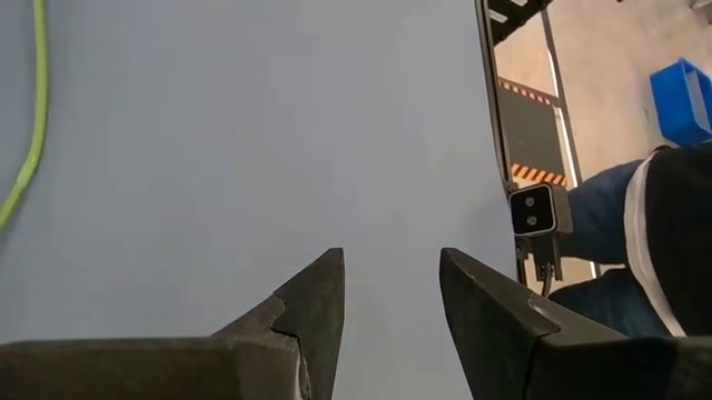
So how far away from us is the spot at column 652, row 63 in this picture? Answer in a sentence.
The estimated depth of the spot at column 652, row 63 from the camera is 111.5 inches.
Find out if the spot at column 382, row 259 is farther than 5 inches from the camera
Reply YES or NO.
YES
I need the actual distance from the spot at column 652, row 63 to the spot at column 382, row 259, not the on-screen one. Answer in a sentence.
The estimated distance from the spot at column 382, row 259 to the spot at column 652, row 63 is 142.9 inches.
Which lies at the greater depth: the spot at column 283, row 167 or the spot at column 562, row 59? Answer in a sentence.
Ranking the spot at column 283, row 167 and the spot at column 562, row 59 by depth, the farther comes out as the spot at column 562, row 59.
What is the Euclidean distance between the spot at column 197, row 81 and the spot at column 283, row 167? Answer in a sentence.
Between the spot at column 197, row 81 and the spot at column 283, row 167, the distance is 3.3 inches.
